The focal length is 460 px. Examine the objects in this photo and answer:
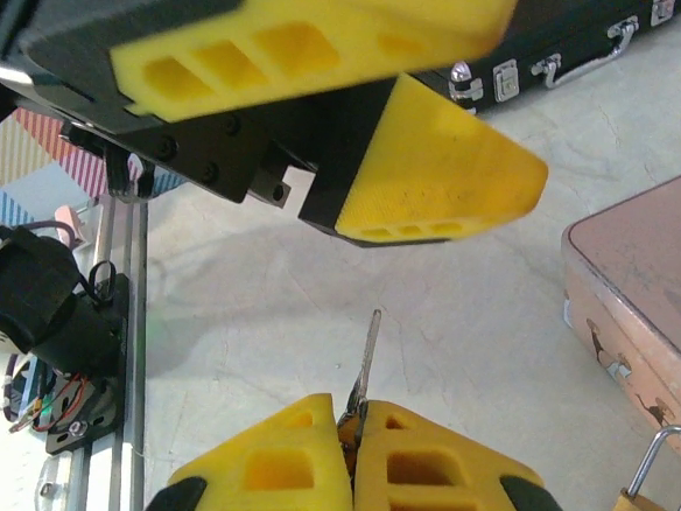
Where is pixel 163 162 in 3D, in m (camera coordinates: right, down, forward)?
(-0.045, -0.023, 0.116)

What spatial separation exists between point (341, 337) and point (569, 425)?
0.590 feet

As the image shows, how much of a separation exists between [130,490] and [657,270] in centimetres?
39.3

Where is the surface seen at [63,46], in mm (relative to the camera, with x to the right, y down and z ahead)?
(-40, -30, 65)

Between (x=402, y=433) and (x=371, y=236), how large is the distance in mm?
81

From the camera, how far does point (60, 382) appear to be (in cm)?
43.2

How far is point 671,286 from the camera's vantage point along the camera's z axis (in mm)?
237

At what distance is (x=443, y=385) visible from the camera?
1.082 feet

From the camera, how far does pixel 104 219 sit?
2.096 ft

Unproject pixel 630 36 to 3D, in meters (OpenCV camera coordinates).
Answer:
(0.317, -0.239, 0.494)

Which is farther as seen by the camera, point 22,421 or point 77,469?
point 22,421

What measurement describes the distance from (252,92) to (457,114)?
0.275ft

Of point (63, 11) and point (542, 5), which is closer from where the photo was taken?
point (63, 11)

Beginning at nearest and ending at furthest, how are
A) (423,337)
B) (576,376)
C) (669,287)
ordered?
1. (669,287)
2. (576,376)
3. (423,337)

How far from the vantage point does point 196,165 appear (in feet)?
0.405

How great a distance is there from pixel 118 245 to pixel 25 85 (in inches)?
21.89

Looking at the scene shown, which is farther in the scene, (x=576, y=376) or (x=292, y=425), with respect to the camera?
(x=576, y=376)

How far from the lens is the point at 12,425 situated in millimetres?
434

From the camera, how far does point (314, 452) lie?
0.070m

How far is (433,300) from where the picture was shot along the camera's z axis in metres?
0.381

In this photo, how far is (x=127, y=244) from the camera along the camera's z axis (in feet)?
1.906

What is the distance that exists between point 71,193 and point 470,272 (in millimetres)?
595

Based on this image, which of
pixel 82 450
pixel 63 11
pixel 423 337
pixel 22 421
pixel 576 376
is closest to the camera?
pixel 63 11
